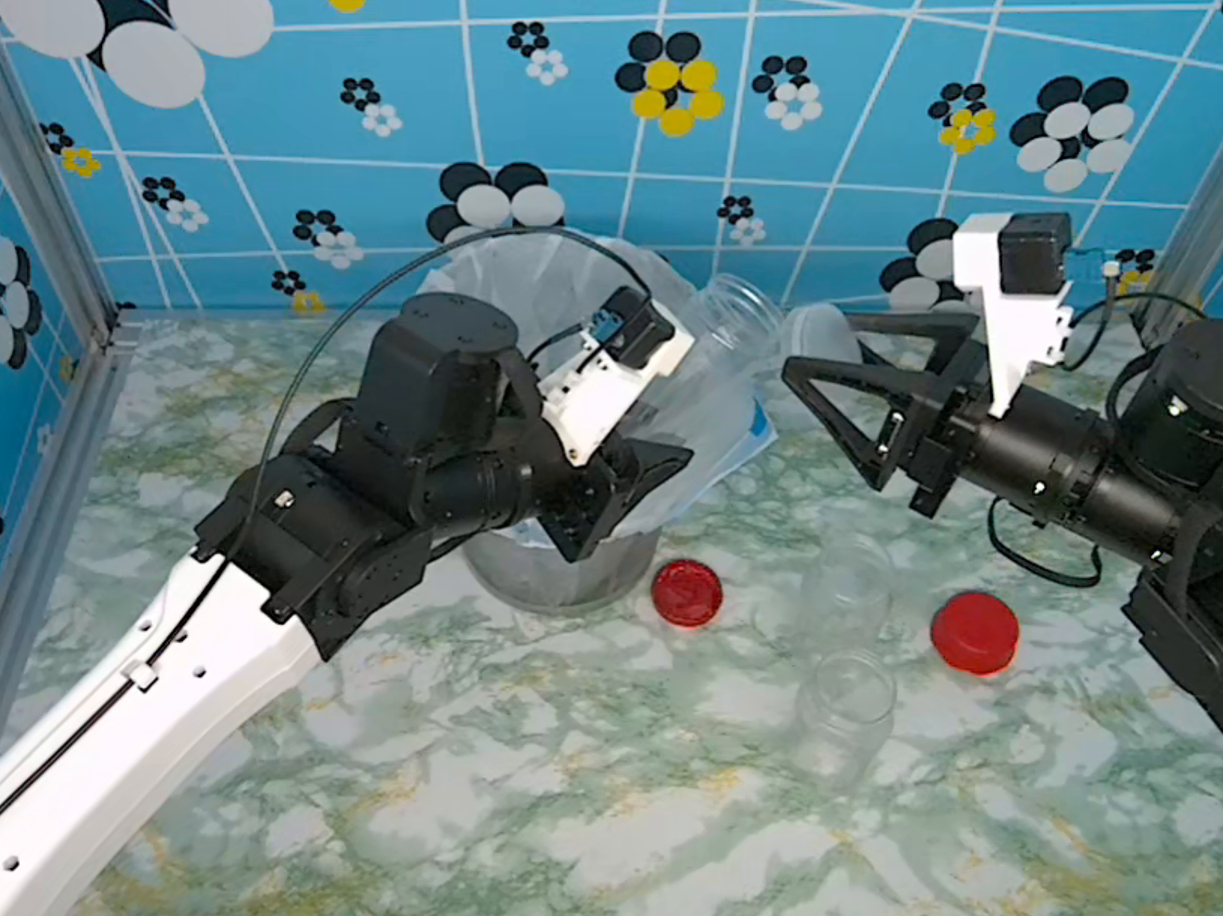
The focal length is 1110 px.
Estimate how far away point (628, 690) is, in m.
0.95
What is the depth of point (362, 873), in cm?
85.4
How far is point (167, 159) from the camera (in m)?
1.12
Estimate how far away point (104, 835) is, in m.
0.43
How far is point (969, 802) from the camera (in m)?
0.89
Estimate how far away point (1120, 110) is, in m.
1.07
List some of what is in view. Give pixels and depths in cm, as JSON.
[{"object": "small red jar lid", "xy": [687, 593], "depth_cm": 101.1}, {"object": "clear jar of mung beans", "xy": [855, 616], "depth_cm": 100.9}, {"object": "clear jar large red lid", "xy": [837, 739], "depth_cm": 92.8}]
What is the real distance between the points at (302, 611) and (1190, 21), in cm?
96.9
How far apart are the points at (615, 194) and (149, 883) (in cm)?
76.1
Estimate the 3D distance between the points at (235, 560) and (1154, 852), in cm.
77.1
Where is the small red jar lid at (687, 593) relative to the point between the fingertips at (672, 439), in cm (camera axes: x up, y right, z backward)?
-14.9, 4.9, -33.6
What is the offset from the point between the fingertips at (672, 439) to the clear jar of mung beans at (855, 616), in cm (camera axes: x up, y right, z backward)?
-16.9, 20.2, -33.3
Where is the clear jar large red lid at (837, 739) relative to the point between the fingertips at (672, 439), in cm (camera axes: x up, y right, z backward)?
-25.8, 16.5, -25.2
